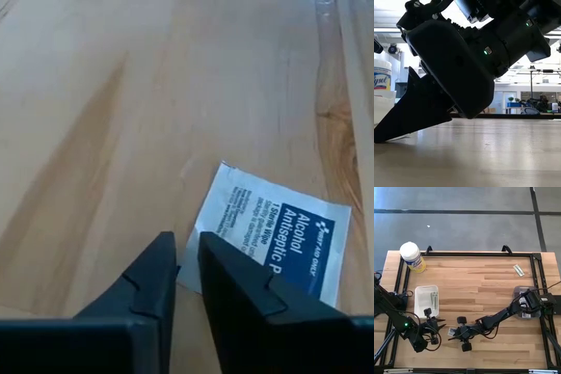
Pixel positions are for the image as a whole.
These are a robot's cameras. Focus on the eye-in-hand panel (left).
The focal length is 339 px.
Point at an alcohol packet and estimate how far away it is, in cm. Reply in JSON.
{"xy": [276, 234], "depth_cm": 10.0}
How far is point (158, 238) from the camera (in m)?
0.098
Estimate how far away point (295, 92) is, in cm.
12.3
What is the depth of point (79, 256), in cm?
9.6
